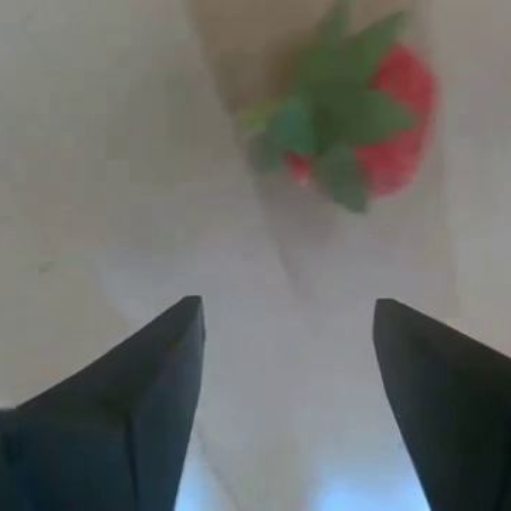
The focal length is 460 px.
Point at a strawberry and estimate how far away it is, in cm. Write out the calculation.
Pixel: (342, 132)
Endpoints: (300, 181), (409, 50)
Apparent size = sqrt((409 - 300)^2 + (181 - 50)^2) = 170 px
Real size ≈ 3.7 cm
Distance = focal length * real size / apparent size = 460 * 3.7 / 170 = 10.0 cm
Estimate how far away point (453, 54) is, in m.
0.105
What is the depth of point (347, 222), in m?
0.121
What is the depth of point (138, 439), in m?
0.069
